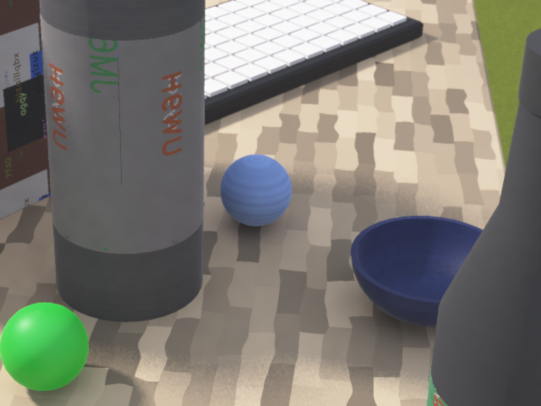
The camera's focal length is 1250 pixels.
- the depth at the surface at [73, 183]?
Options: 59.0 cm | 35.3 cm
- 59.0 cm
- What's the camera depth reading for the bowl at [411, 264]?
Options: 66.3 cm | 20.6 cm | 118.9 cm | 37.0 cm
- 66.3 cm
- Looking at this photo, what's the depth of the ball at [255, 189]?
Options: 31.4 cm | 68.2 cm | 148.1 cm
- 68.2 cm
- How much further away from here is the surface at [128, 311] than the surface at [532, 138]?
Options: 26.8 cm | 46.7 cm | 81.4 cm
- 26.8 cm
